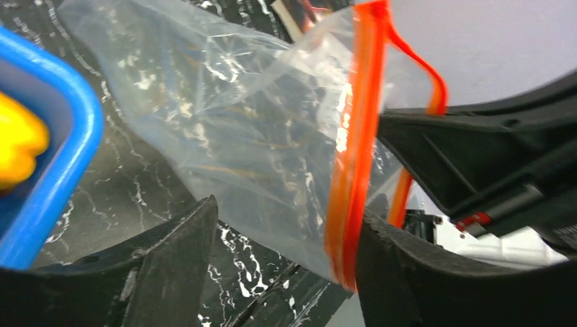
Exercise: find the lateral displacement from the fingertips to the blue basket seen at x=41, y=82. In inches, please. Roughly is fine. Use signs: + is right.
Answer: -6
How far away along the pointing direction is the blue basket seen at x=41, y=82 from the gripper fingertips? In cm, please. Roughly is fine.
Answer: 7
